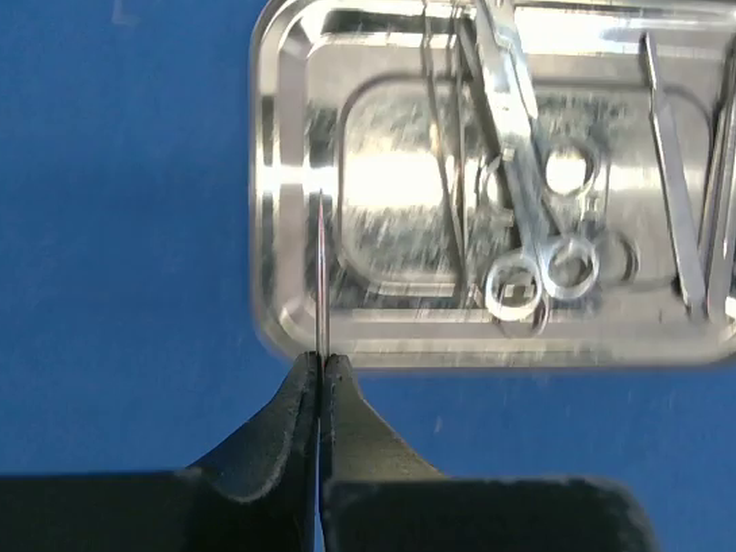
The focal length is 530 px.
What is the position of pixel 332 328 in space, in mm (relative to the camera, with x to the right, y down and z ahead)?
(-16, 24, 241)

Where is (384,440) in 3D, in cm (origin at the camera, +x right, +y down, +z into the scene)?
(0.3, 2.7, 8.7)

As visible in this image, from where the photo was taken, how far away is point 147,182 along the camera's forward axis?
22.5cm

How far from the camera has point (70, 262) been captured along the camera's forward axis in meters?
0.226

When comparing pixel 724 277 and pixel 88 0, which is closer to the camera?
pixel 88 0

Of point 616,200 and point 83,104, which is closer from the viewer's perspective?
point 83,104

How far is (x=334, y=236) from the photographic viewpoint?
0.236m

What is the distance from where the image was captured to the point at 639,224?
24.9 cm

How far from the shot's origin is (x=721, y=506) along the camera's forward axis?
27.5cm

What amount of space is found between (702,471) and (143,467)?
0.914 feet

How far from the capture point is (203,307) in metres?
0.235

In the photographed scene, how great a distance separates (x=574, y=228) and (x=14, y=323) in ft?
0.843

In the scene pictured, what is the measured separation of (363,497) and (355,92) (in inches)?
8.52

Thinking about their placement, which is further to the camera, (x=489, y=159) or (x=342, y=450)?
(x=489, y=159)

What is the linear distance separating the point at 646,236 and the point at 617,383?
0.239 ft

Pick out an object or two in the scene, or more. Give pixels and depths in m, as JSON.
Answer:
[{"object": "scissors", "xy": [515, 149], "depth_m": 0.236}]

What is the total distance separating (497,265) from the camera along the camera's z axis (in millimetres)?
244

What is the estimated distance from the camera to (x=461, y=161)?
0.776 feet
